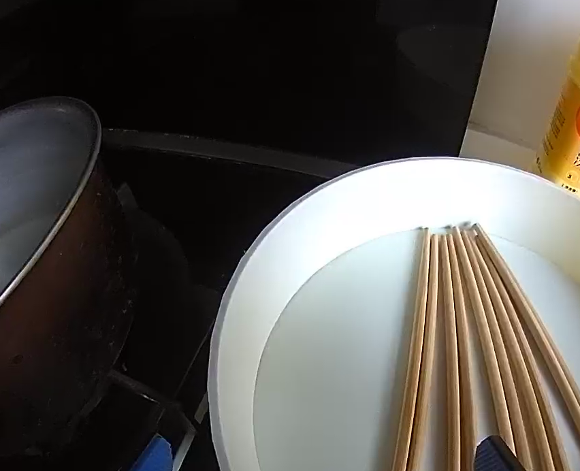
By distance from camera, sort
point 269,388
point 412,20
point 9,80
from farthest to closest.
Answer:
point 9,80 > point 412,20 > point 269,388

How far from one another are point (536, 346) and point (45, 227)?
329 mm

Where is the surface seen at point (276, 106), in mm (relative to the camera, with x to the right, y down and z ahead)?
(-13, -113, 352)

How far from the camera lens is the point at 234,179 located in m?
0.372

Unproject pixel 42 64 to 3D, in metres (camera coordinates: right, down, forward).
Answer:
(-0.291, -0.219, 0.406)

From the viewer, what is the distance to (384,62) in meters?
0.287

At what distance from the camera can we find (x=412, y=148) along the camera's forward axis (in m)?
0.327

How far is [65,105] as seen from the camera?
197 mm

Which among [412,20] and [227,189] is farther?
[227,189]

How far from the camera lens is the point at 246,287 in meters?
0.202

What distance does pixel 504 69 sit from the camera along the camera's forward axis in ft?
1.052

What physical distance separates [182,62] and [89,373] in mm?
286

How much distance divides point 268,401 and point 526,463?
5.72 inches

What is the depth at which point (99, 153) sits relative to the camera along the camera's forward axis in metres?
0.161

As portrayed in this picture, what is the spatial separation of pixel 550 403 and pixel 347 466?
4.99 inches

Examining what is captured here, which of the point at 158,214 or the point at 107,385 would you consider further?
the point at 158,214

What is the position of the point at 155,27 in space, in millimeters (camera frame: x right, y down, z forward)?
(-121, -193, 333)

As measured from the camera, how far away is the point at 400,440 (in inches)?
7.33

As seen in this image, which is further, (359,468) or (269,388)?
(269,388)

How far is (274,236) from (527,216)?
180mm

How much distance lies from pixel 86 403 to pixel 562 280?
0.312 meters

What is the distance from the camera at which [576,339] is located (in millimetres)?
222

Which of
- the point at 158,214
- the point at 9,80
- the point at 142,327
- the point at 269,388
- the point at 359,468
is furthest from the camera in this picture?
the point at 9,80
